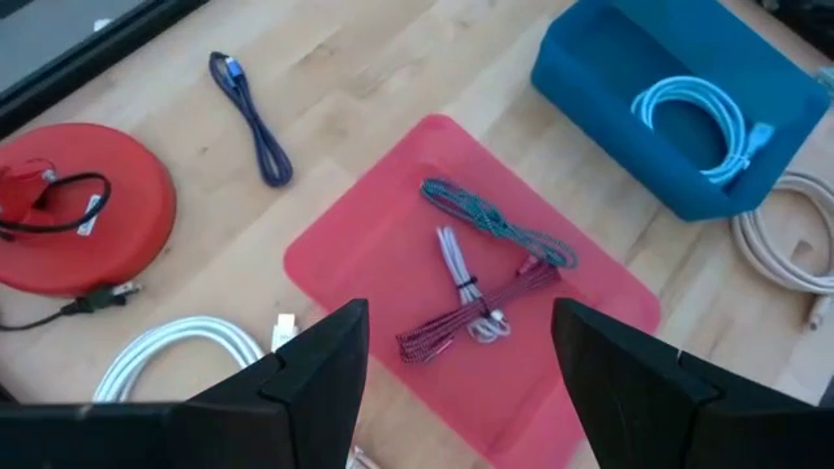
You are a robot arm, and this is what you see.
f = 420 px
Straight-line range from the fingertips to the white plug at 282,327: 10.9 inches.
